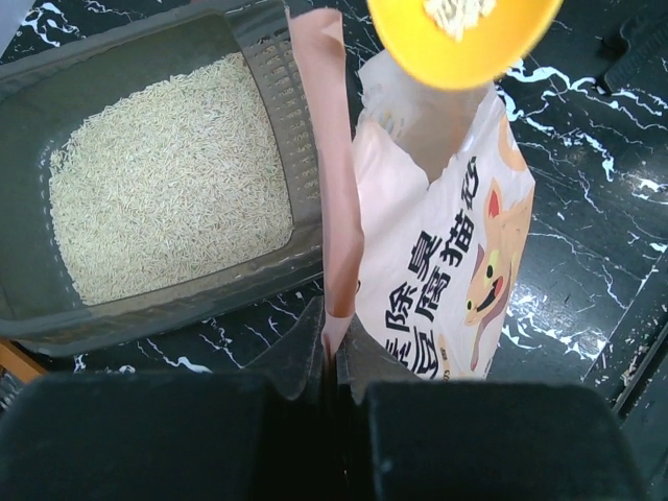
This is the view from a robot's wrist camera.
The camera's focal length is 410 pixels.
- If I'm looking through this camera, how far away is the point at x=445, y=149?
- 18.8 cm
- What depth does the camera see the point at x=61, y=236 at?
- 42.0 cm
- For this image, is the camera closer to the point at x=448, y=315 or not, when compared with the point at x=208, y=68? Reply YES or NO.
- YES
- What is the depth value of the point at x=615, y=28?
- 37.7 cm
- How far is the point at x=208, y=68 away from the point at x=61, y=236?
- 23.2 cm
